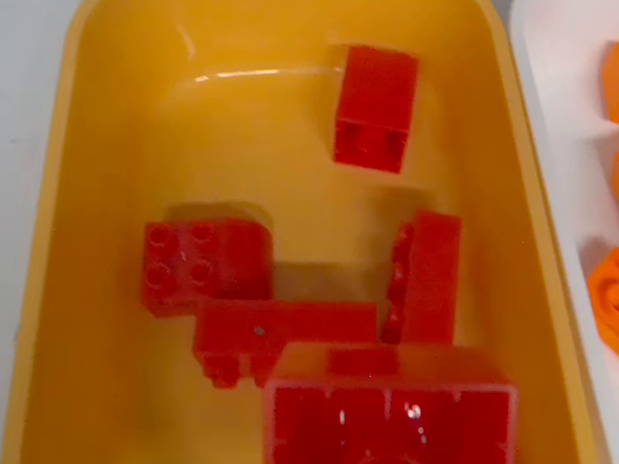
Q1. So which is further, the spot at (x=285, y=141) or the spot at (x=495, y=67)?
A1. spot at (x=285, y=141)

Q2. Camera-to-spot at (x=149, y=231) range in metres? Number only.
A2. 0.242

Q3. Distance, the spot at (x=149, y=231) to the spot at (x=222, y=126) in metres? Number only.
A3. 0.065

Q4. Depth reading at the spot at (x=207, y=227) in metres? Number only.
A4. 0.238

Q5. the depth at the spot at (x=373, y=13) in metres? Number only.
A5. 0.264

